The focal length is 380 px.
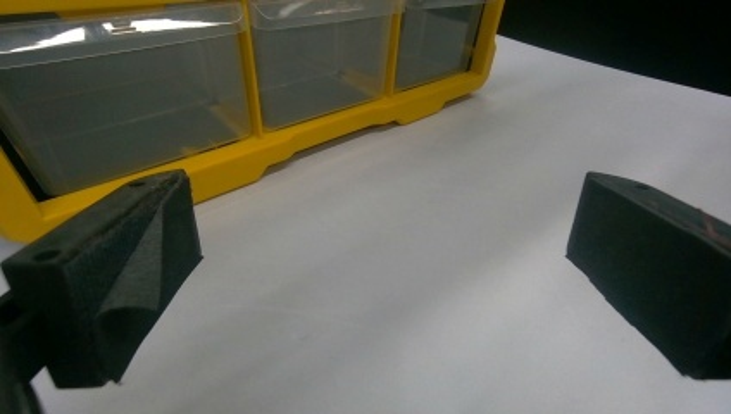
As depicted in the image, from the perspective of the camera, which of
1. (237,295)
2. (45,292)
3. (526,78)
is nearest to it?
(45,292)

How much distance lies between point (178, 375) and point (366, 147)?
20.6 centimetres

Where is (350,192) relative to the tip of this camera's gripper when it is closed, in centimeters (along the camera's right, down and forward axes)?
(-1.5, -0.5, 14.5)

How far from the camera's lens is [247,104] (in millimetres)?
232

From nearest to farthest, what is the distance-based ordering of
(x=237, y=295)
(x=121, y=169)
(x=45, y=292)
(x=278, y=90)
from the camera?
(x=45, y=292) → (x=237, y=295) → (x=121, y=169) → (x=278, y=90)

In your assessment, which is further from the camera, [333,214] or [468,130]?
[468,130]

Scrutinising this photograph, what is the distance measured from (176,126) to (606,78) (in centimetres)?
51.0

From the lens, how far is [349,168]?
27.5cm

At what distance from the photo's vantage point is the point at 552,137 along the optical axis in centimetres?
33.7

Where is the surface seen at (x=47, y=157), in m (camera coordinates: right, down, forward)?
(-0.150, -0.023, 0.175)

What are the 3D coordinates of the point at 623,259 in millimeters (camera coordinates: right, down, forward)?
(52, 11, 76)

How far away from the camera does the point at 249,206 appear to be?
0.23 m

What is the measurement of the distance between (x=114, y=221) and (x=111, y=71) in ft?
0.49

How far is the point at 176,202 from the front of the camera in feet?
0.26

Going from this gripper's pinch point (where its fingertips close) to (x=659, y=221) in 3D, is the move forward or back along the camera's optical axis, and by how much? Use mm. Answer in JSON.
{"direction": "back", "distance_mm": 40}

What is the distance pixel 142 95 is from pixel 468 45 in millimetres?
289

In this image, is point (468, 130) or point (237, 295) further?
point (468, 130)

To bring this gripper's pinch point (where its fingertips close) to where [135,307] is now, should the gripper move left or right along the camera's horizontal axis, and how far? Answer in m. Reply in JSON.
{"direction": "left", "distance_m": 0.046}

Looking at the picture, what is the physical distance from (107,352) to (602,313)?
206 mm

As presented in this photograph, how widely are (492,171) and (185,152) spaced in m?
0.21

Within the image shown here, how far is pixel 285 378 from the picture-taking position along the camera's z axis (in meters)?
0.15

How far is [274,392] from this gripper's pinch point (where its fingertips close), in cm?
9.4

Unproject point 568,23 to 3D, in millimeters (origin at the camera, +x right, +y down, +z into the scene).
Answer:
(324, -295, 595)

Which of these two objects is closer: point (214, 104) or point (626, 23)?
point (214, 104)

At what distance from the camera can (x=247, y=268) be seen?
0.19 metres

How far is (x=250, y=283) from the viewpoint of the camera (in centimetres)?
18.6

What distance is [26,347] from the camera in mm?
54
